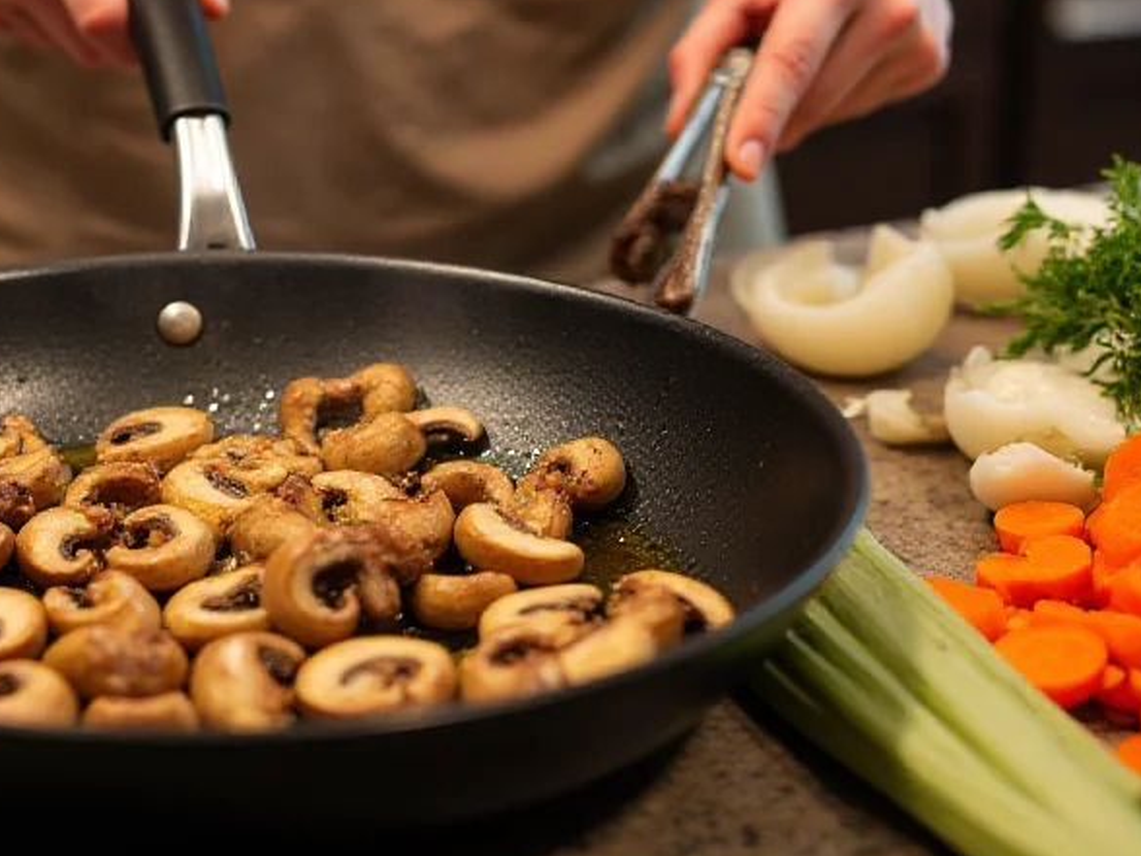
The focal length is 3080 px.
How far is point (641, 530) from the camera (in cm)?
86.2
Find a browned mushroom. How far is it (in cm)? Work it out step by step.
Pixel: (375, 676)
Endpoints: (293, 686), (455, 668)
Span in the image = √((455 - 293)² + (686 - 668)²) = 163 px
Physical span ≈ 3.9 cm
Depth = focal length · physical span / span in the image = 3080 · 3.9 / 163 = 73.7 cm
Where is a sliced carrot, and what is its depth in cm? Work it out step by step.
Pixel: (1058, 662)
Endpoints: (996, 643), (1101, 676)
Span in the image = √((1101 - 996)² + (676 - 643)²) = 110 px
Physical span ≈ 2.8 cm
Depth = focal length · physical span / span in the image = 3080 · 2.8 / 110 = 78.4 cm
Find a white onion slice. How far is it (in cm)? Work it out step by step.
Pixel: (847, 303)
Endpoints: (738, 303), (951, 301)
Span in the image = √((951 - 738)² + (303 - 301)²) = 213 px
Physical span ≈ 6.9 cm
Depth = focal length · physical span / span in the image = 3080 · 6.9 / 213 = 99.8 cm
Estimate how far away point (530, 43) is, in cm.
120.3
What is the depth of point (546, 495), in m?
0.846
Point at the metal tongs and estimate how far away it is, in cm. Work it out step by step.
Pixel: (684, 198)
Endpoints: (654, 301), (738, 47)
Span in the image = √((738 - 654)² + (301 - 47)²) = 268 px
Physical span ≈ 8.4 cm
Depth = focal length · physical span / span in the image = 3080 · 8.4 / 268 = 96.5 cm
